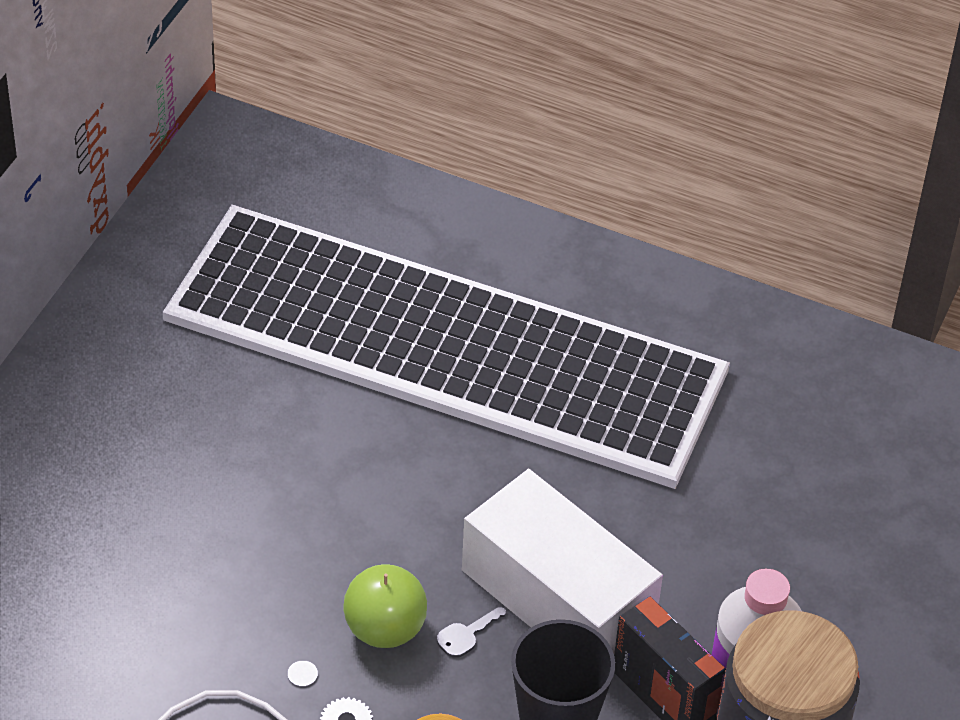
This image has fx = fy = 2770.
The camera's distance to the box at x=667, y=665 comes out to 194 centimetres.
The depth of the keyboard at x=451, y=344 is 219 centimetres.
The coin at x=302, y=673 appears at a camera distance of 200 centimetres.
The camera's distance to the spot at x=144, y=195 comes out to 231 centimetres.
The z-distance from the camera to the spot at x=707, y=119 is 348 centimetres.
